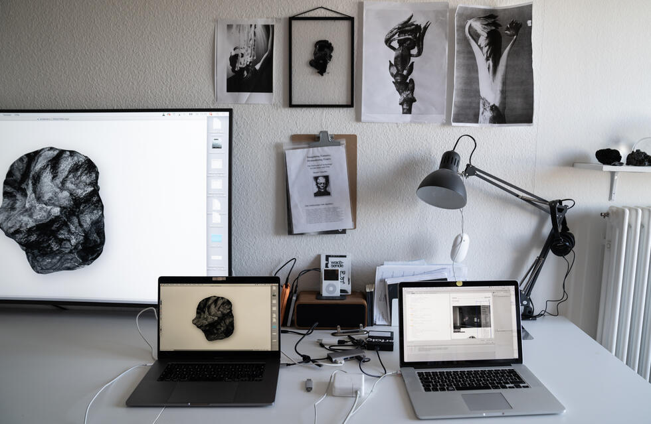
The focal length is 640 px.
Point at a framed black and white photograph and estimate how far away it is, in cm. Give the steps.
Location: (321, 61)
Edges: (321, 106), (323, 8)
Span in pixels = √((323 - 321)² + (106 - 8)²) = 98 px
Real span ≈ 31.5 cm
Distance from the camera = focal length · real span / span in pixels = 640 · 31.5 / 98 = 205.7 cm
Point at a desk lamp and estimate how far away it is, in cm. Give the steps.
Location: (456, 198)
Edges: (440, 166), (563, 256)
Span in pixels = √((563 - 440)² + (256 - 166)²) = 152 px
Real span ≈ 48.3 cm
Distance from the camera = focal length · real span / span in pixels = 640 · 48.3 / 152 = 203.4 cm
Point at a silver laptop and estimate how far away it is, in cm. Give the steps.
Location: (466, 352)
Edges: (404, 282), (523, 414)
Span in pixels = √((523 - 404)² + (414 - 282)²) = 178 px
Real span ≈ 48.8 cm
Distance from the camera = focal length · real span / span in pixels = 640 · 48.8 / 178 = 175.5 cm
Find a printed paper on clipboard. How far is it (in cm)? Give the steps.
Location: (318, 189)
Edges: (313, 147), (323, 230)
Span in pixels = √((323 - 313)² + (230 - 147)²) = 84 px
Real span ≈ 27.3 cm
Distance from the camera = focal length · real span / span in pixels = 640 · 27.3 / 84 = 208.0 cm
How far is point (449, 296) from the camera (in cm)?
179.4
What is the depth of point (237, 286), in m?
1.809
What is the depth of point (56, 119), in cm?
206.9
